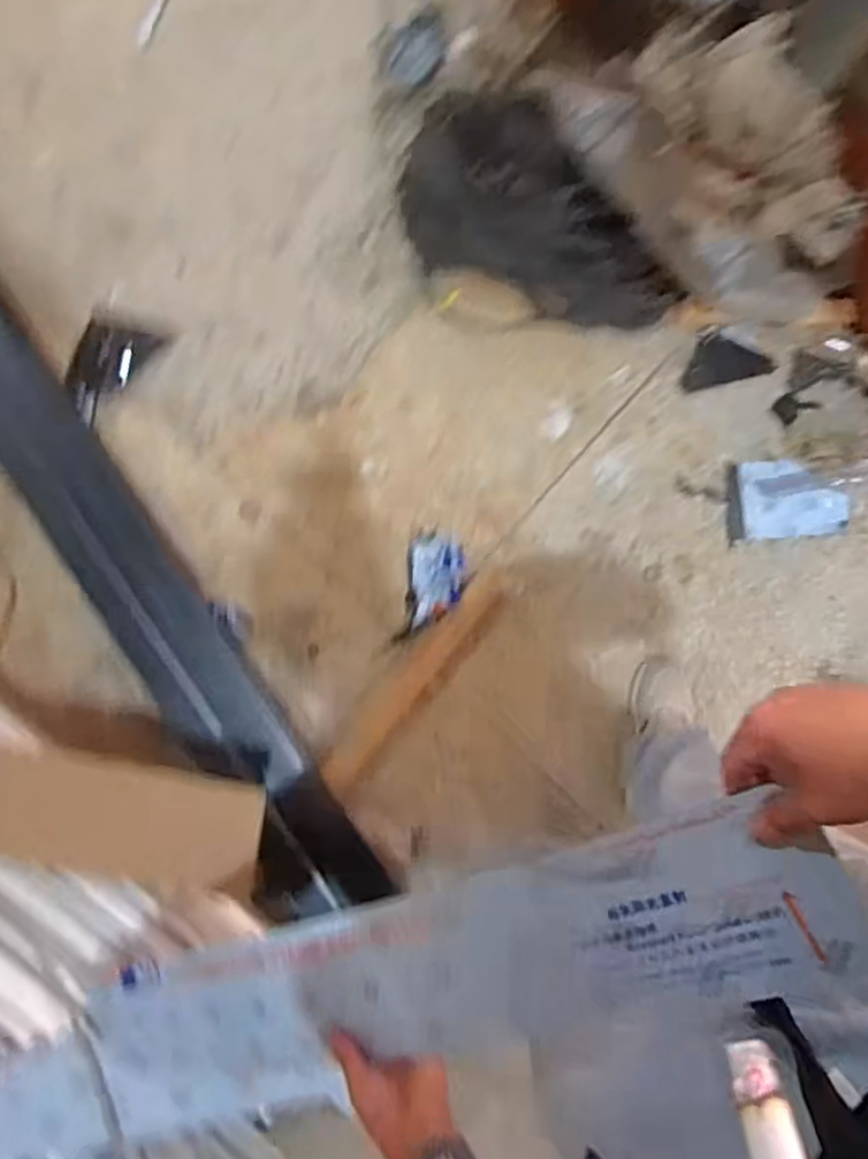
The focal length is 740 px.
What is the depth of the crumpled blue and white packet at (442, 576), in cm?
133.4
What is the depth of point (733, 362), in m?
1.403
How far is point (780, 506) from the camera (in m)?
1.411
